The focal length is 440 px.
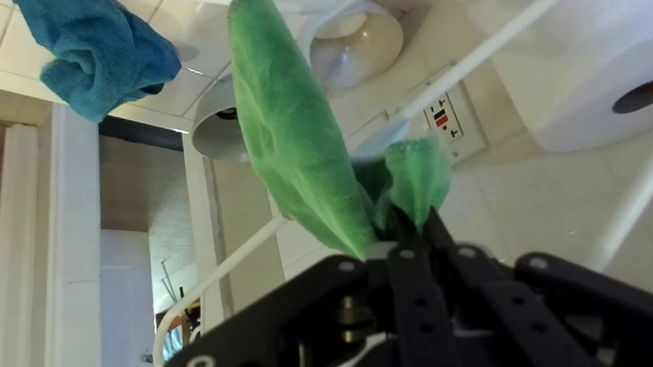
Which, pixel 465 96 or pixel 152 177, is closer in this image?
pixel 465 96

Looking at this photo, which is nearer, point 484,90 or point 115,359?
point 484,90

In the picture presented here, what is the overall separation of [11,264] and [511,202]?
217.0 cm

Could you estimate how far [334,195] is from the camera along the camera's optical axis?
6.40 inches

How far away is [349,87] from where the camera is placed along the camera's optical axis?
636 millimetres

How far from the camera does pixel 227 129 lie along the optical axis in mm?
668

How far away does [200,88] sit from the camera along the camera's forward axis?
619 millimetres

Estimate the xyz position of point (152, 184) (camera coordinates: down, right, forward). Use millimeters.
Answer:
(4, -1151, 2914)

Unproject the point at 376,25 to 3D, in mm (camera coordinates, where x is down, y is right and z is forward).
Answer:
(-201, 64, 552)

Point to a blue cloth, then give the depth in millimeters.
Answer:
(96, 47), 458 millimeters

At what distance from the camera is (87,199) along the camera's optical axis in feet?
6.035

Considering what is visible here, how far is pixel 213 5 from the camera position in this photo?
19.50 inches

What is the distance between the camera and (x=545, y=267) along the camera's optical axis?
0.115 m

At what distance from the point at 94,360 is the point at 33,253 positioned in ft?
2.417

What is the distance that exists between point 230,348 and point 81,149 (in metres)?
2.115

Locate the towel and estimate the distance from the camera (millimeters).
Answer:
(299,125), 171 millimeters

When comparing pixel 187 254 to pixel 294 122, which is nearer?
pixel 294 122

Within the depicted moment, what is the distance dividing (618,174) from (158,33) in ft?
1.662

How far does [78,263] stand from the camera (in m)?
1.678
